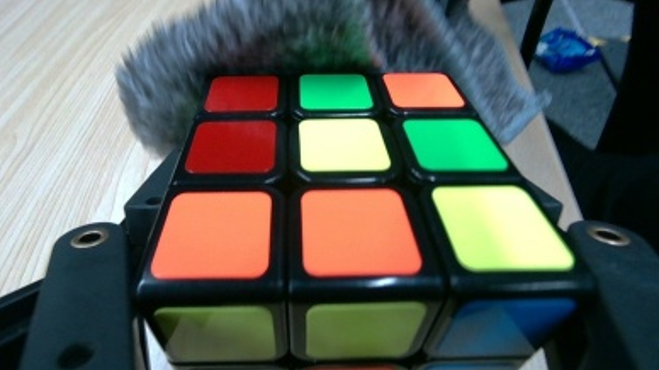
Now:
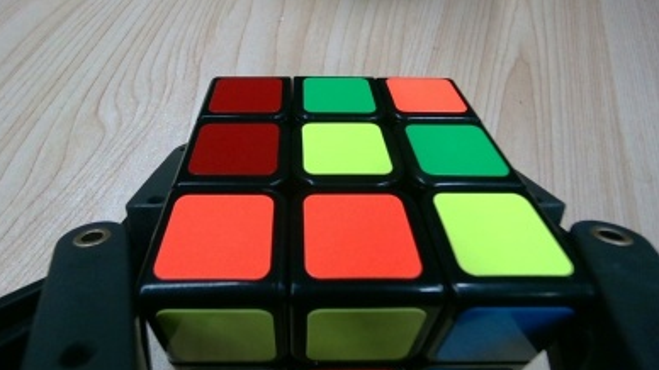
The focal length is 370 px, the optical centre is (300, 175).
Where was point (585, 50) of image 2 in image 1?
hidden
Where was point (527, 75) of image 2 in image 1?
hidden
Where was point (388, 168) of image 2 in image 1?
moved
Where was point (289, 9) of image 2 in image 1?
hidden
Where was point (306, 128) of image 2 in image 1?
moved
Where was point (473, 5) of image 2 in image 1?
hidden
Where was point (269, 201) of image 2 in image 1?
moved
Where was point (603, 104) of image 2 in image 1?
hidden
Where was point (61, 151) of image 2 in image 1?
out of view
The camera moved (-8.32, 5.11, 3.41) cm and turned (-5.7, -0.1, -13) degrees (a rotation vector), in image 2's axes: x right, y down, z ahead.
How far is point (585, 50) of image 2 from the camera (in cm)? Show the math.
Match in image 1: hidden, so can't triangulate
Depth by eye ≈ 17.2 cm
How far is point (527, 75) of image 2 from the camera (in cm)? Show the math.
Match in image 1: hidden, so can't triangulate
Depth by eye ≈ 16.2 cm
